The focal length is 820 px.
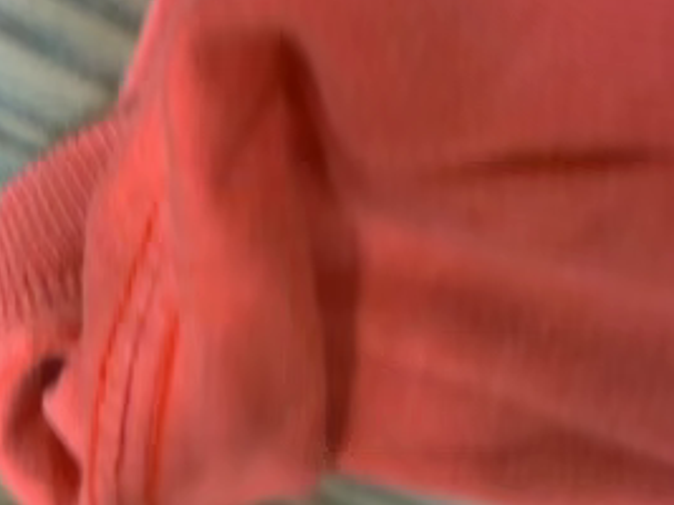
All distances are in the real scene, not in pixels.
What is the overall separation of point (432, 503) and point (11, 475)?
0.068m

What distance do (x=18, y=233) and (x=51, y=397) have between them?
0.078 feet

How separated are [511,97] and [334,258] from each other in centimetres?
3.1

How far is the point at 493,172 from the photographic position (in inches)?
4.21

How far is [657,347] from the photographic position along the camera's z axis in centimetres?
12.1

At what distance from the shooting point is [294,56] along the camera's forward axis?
9.8cm

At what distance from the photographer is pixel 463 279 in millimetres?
115

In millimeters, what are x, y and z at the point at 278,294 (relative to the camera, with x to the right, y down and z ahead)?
(-8, 6, 109)

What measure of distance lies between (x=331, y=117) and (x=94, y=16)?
0.031 metres

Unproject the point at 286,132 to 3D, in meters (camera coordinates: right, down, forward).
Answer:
(-0.006, -0.015, 0.103)

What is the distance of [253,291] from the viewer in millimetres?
107

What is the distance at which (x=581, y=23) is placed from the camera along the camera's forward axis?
0.326 ft

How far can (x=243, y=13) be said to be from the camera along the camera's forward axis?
95 mm

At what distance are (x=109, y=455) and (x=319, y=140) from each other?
2.11 inches

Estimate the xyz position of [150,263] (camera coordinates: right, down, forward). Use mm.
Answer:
(-25, 2, 106)

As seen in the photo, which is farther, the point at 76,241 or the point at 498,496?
the point at 498,496

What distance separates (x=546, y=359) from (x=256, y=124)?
0.179 feet

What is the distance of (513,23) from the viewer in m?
0.099

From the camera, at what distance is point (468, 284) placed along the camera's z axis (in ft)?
0.379

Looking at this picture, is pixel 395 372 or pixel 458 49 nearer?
pixel 458 49

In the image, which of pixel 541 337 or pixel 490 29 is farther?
pixel 541 337
